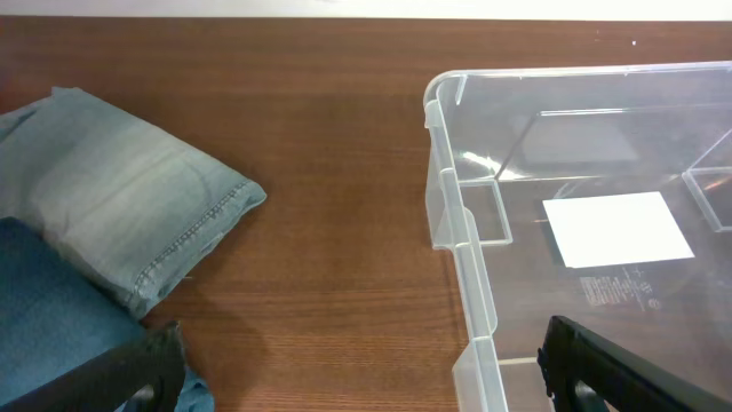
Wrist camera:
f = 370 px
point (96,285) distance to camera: 301 millimeters
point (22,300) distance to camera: 267 millimeters
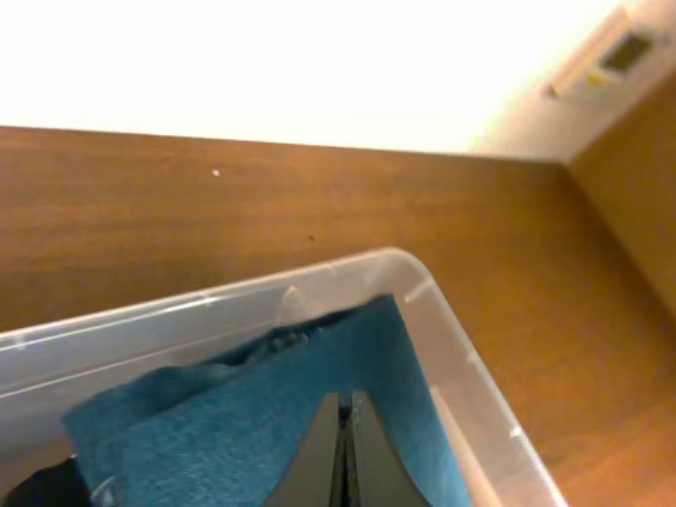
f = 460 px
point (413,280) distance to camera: 320 millimeters
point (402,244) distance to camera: 533 millimeters
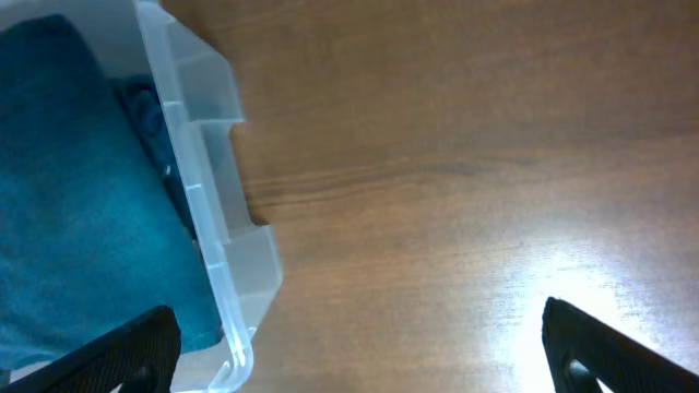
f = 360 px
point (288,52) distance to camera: 330 millimeters
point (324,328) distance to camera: 362 millimeters
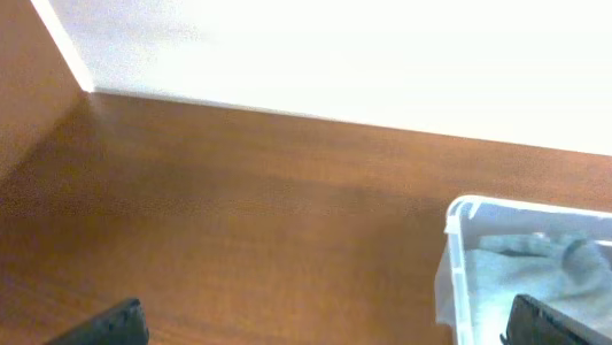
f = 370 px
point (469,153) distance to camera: 589 millimeters
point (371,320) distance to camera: 424 millimeters
